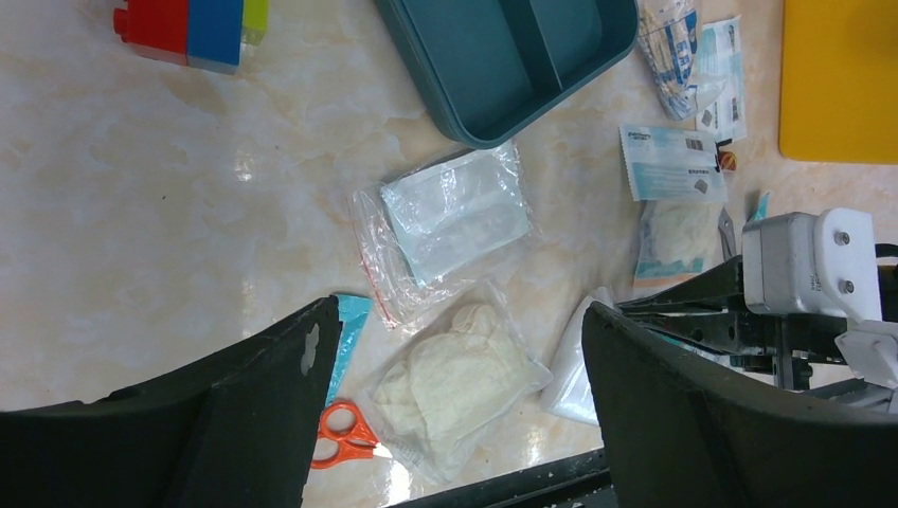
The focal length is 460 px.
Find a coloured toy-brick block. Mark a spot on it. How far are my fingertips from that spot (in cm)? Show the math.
Where the fingertips would meet: at (456, 313), depth ≈ 14.9 cm
Coloured toy-brick block: at (147, 23), depth ≈ 17.1 cm
Forward = object depth − fingertip depth = 17.1 − 14.9 = 2.2 cm
Right of the fingertips ≈ -11.7 cm
Down from the fingertips ≈ -10.6 cm
Straight-line distance = √(forward² + right² + down²) = √(2.2² + (-11.7)² + (-10.6)²) = 15.9 cm
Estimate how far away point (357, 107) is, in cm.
24.4
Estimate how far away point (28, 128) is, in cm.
18.4
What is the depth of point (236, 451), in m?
0.082
